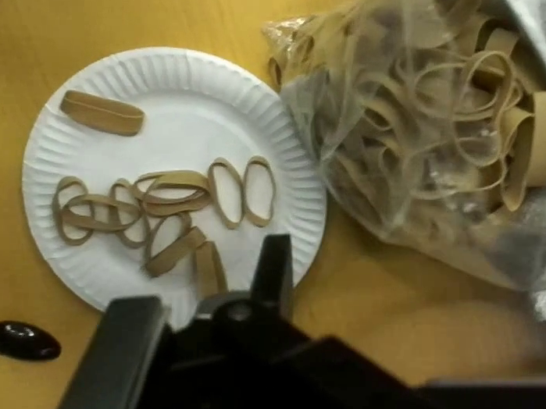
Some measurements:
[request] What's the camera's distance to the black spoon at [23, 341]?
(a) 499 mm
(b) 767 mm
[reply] (a) 499 mm
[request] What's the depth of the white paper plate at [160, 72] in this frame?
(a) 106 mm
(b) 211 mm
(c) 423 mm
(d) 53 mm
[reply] (c) 423 mm
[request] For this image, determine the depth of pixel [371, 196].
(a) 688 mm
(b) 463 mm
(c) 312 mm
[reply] (c) 312 mm
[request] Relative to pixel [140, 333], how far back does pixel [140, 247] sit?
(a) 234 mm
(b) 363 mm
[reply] (b) 363 mm
